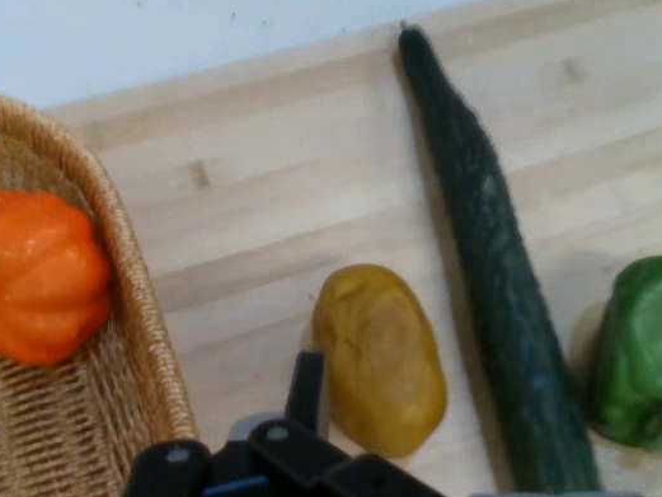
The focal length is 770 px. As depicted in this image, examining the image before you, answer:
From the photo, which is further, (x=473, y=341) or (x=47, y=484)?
(x=473, y=341)

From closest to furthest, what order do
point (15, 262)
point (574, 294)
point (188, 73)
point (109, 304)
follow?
point (15, 262) → point (109, 304) → point (574, 294) → point (188, 73)

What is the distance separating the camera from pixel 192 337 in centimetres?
41.3

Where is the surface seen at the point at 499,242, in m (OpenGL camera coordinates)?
(0.087, 0.003, -0.392)

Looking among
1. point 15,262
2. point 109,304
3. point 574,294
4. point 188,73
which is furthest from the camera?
point 188,73

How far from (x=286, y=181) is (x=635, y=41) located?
25.5 centimetres

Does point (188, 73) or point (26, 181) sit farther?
point (188, 73)

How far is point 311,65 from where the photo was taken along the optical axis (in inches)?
19.93

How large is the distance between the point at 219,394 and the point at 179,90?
8.12 inches

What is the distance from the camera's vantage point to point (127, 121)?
48.5 centimetres

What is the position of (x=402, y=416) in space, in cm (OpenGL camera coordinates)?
(3.0, -7.2, -32.9)

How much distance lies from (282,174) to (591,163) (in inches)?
7.35

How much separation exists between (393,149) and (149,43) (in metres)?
0.20

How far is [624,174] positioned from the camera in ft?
1.50

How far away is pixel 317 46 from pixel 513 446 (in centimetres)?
29.3

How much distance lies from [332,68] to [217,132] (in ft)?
0.29

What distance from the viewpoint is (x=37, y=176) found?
1.383 feet

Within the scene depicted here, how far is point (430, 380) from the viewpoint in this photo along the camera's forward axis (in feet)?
1.10

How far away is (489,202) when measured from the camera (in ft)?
1.33

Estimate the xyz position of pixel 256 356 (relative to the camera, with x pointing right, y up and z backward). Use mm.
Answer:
(-39, -57, -407)

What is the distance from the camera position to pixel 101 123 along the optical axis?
485mm

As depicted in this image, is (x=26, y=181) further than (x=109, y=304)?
Yes

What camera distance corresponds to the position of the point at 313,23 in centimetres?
54.8
